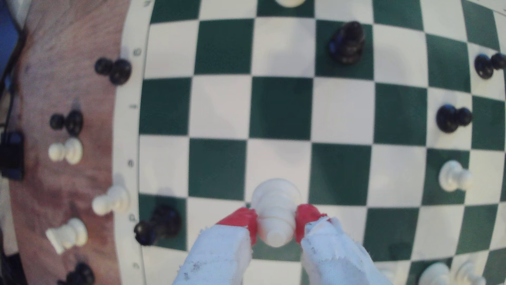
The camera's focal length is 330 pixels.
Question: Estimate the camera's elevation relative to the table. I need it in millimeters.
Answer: 191 mm

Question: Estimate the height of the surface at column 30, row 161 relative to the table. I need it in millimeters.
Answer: 0 mm

